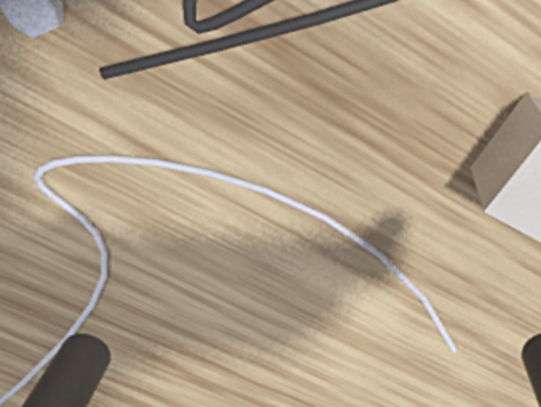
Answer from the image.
**Question:** how far is it point [503, 302] to point [161, 235]
[A] 16.3cm
[B] 3.0cm
[C] 9.3cm
[D] 5.3cm
**Answer:** A

**Question:** Point [161, 235]: more than 12cm from the lens or not?
[A] No
[B] Yes
**Answer:** B

**Question:** what's the real distance point [93, 280] to point [192, 294]
[A] 1.2cm
[B] 4.8cm
[C] 2.4cm
[D] 9.5cm
**Answer:** B

**Question:** Could you estimate how far point [244, 364] is from the camera?
[A] 13.7cm
[B] 30.1cm
**Answer:** B

**Question:** How far into the scene is point [93, 280], counting from the camera?
[A] 44.2cm
[B] 28.7cm
**Answer:** B

